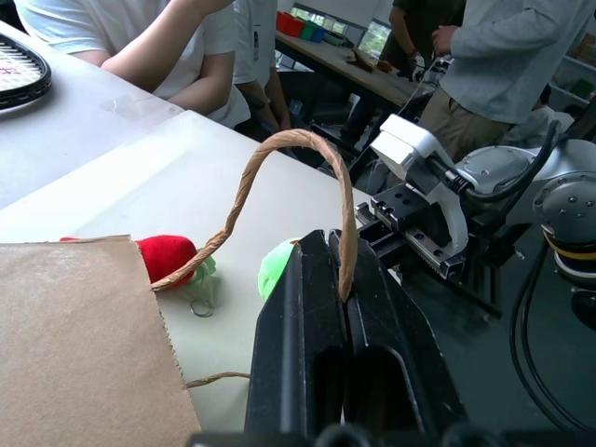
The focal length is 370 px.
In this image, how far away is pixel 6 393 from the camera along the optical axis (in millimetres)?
103

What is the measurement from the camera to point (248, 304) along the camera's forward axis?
1.025 ft

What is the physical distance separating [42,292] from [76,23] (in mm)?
694

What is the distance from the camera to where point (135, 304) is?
0.457 ft

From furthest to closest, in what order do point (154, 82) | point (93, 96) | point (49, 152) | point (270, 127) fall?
point (270, 127), point (154, 82), point (93, 96), point (49, 152)

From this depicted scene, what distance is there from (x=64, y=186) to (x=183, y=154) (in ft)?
0.520

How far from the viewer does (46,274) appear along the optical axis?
0.138m

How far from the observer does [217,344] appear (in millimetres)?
272

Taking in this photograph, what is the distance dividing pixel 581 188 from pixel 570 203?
0.040ft

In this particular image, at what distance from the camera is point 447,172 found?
0.765ft

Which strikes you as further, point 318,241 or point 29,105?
point 29,105

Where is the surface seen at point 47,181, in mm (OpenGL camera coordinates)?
(-231, 42, -334)

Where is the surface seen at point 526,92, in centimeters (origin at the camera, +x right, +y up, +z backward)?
(65.8, 38.8, -104.7)

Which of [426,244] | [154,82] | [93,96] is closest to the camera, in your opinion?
[426,244]

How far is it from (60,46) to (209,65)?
0.303m

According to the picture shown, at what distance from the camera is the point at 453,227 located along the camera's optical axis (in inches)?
9.78

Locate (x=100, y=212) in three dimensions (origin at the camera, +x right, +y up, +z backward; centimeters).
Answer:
(-18.0, 1.3, -33.2)

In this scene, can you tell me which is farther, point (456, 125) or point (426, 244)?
point (456, 125)

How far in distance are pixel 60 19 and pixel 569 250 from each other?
794 mm

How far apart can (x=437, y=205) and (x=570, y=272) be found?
13.4 centimetres

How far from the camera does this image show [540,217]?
0.273 metres

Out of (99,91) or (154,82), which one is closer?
(99,91)

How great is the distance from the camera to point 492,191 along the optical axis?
0.823ft
